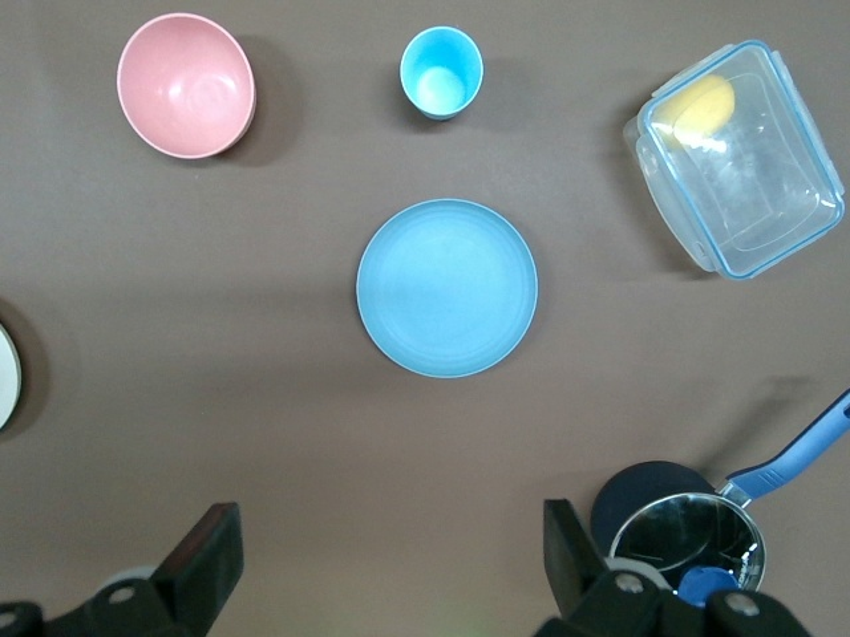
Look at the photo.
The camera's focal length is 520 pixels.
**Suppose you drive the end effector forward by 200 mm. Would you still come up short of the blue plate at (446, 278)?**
Yep.

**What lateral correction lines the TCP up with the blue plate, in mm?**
Right 36 mm.

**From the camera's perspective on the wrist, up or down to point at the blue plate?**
Up.

